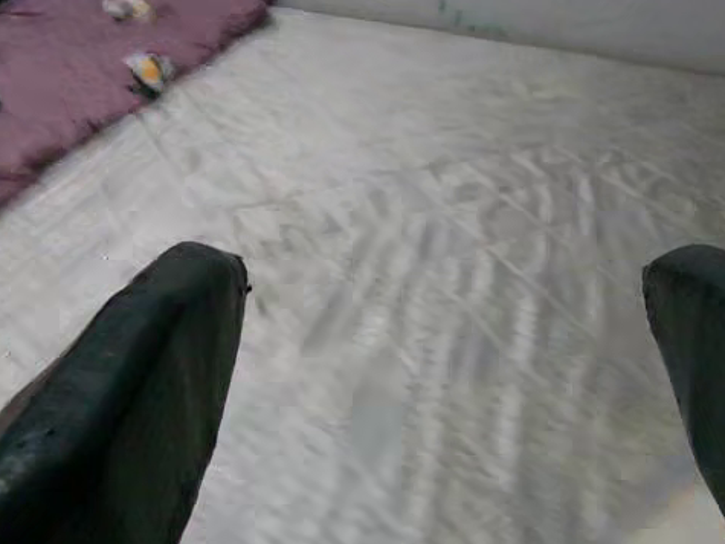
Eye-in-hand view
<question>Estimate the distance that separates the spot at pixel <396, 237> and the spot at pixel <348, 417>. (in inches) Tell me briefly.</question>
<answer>They're about 11 in apart.</answer>
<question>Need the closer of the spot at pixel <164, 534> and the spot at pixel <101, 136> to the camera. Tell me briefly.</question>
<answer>That's the spot at pixel <164, 534>.</answer>
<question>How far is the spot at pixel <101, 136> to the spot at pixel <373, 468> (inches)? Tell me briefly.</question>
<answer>They're about 26 in apart.</answer>
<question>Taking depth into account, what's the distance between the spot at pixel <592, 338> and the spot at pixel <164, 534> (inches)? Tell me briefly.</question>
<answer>Straight line: 25 in.</answer>
